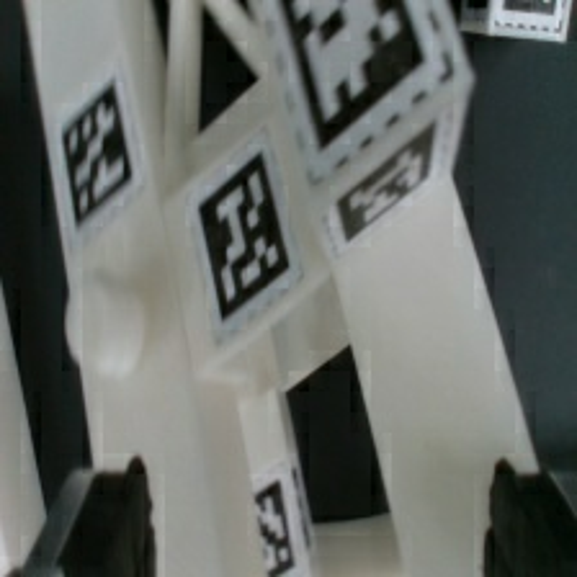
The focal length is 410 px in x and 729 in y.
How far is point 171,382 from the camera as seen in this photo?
0.146 metres

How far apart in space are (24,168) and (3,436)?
0.075 m

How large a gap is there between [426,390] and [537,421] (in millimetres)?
133

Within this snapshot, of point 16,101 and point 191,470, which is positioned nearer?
point 191,470

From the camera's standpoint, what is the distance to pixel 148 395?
0.148 meters

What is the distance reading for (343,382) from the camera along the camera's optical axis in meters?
0.219

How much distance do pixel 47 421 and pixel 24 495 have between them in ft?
0.079

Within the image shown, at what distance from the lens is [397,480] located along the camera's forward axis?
130mm

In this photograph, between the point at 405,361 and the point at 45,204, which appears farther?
the point at 45,204

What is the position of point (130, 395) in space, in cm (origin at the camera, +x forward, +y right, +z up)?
(14.9, -5.9, -2.3)

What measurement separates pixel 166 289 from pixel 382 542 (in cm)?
14.3

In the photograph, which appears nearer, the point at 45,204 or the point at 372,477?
the point at 45,204

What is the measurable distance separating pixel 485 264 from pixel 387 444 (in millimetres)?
106

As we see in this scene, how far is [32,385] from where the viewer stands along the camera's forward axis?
0.219m

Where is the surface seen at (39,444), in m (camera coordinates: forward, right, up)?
(0.225, -0.139, -0.050)

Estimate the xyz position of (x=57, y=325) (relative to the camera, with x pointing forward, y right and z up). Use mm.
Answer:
(214, -123, -12)

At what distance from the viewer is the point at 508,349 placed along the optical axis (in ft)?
0.707

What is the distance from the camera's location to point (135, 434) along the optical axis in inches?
5.80

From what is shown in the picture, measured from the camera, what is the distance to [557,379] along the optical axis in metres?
0.219

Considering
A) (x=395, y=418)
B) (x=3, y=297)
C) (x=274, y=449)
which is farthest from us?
(x=3, y=297)

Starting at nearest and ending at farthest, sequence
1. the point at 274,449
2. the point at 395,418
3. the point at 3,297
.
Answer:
the point at 395,418 < the point at 274,449 < the point at 3,297

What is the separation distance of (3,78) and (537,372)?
0.281 m

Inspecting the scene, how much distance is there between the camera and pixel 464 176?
198 millimetres
